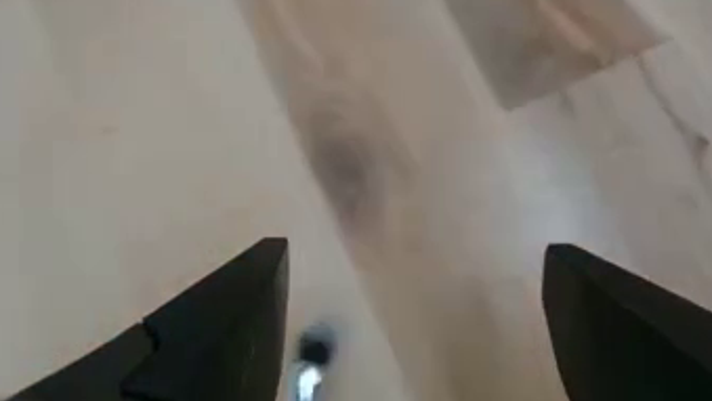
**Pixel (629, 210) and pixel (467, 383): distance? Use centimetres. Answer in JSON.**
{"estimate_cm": 4.9}

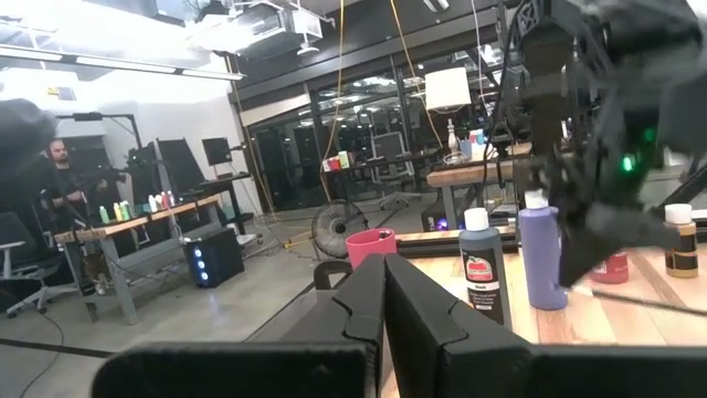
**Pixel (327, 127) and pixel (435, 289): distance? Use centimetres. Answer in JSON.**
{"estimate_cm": 513.3}

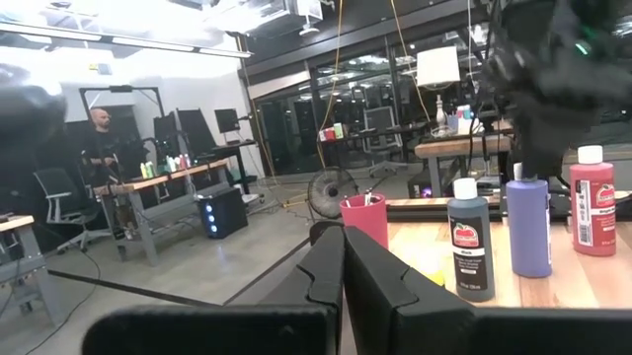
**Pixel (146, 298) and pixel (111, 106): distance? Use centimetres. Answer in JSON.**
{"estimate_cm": 237.5}

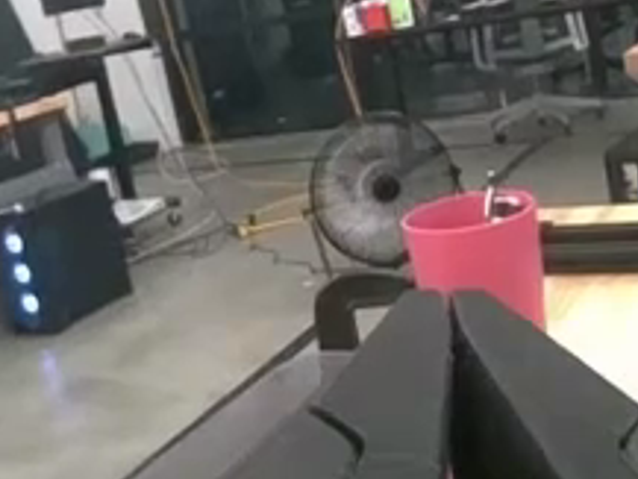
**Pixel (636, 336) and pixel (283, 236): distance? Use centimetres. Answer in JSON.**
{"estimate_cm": 357.7}

